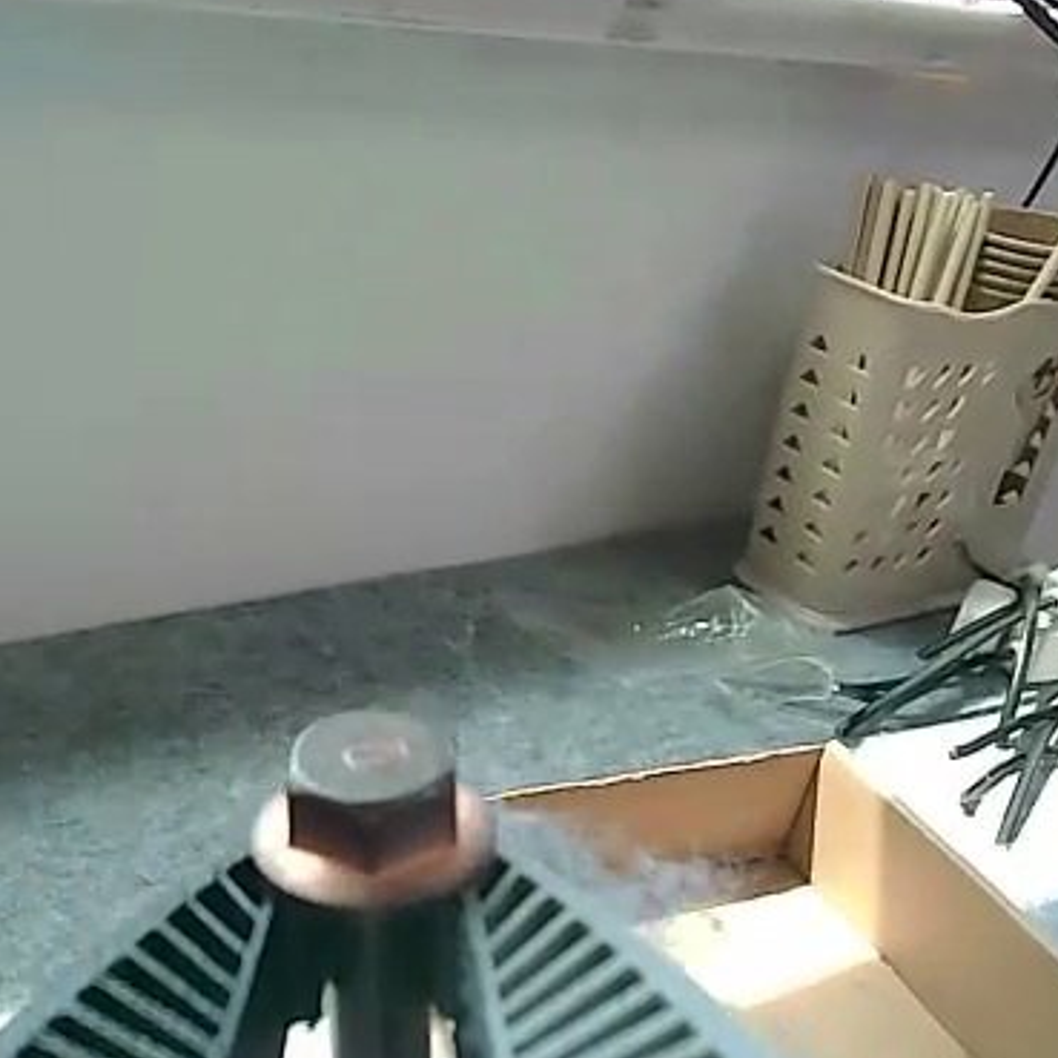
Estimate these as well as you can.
Question: From where the camera stands, is the bolt near (368, 772) or the beige perforated holder closer?
Answer: the bolt

Question: Could you tell me whether the beige perforated holder would fit into a gap 0.098 m wide?
Answer: nope

Question: the bolt near (368, 772) how wide
Answer: 0.015 m

Question: The bolt near (368, 772) and the beige perforated holder near (921, 422): distance?
Answer: 0.547 m

